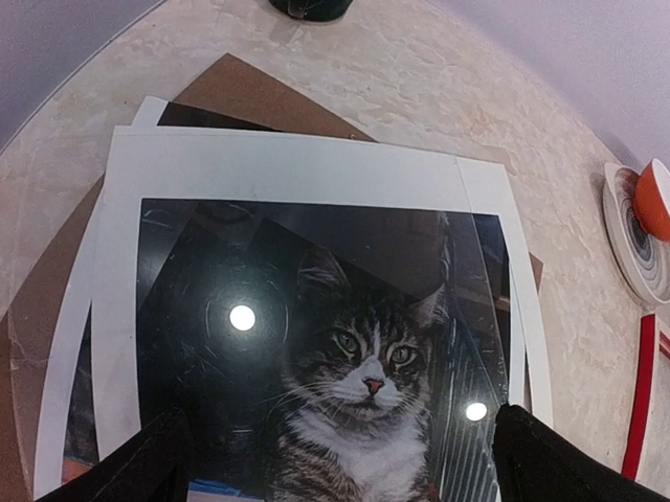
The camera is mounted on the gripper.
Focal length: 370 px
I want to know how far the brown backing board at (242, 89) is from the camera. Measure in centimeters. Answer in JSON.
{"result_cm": 23.4}
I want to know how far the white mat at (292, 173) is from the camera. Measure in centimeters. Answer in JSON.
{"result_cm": 22.6}
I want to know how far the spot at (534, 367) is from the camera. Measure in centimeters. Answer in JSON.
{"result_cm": 24.3}
